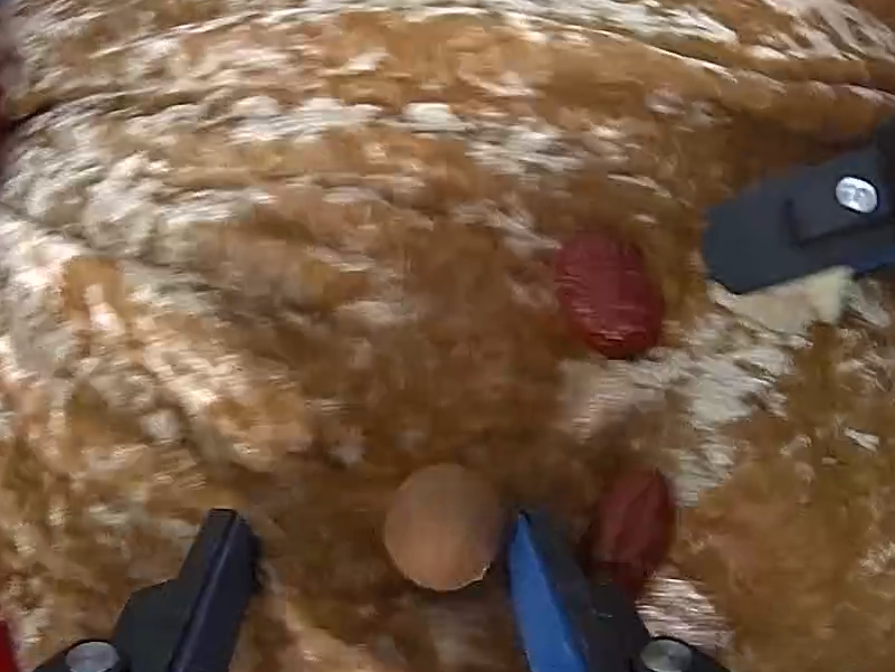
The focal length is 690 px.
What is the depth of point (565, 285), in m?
0.130
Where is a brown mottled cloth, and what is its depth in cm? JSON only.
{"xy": [298, 173], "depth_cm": 15.2}
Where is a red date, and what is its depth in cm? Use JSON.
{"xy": [606, 294], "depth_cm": 12.6}
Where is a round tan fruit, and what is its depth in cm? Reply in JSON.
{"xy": [443, 527], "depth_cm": 10.9}
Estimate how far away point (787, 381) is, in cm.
12.3
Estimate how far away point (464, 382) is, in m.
0.130
